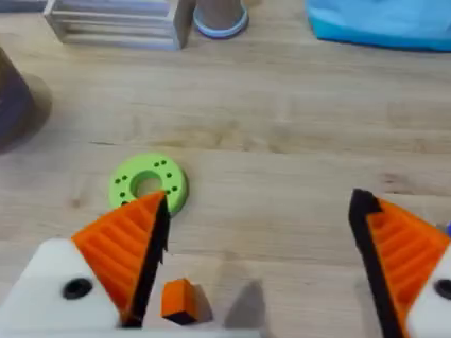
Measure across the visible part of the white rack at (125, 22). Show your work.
Physical span ~ 19.4 cm
Edge pixels: (50, 24), (189, 24)
Span in the image = 189 - 50 = 139 px
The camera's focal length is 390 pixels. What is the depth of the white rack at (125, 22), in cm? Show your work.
Distance from the camera = focal length * physical span / span in the image = 390 * 19.4 / 139 = 54.4 cm
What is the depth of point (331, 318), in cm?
40.1
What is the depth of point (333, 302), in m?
0.408
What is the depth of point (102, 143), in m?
0.498
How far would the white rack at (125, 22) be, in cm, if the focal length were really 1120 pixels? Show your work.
Distance from the camera = focal length * physical span / span in the image = 1120 * 19.4 / 139 = 156.3 cm
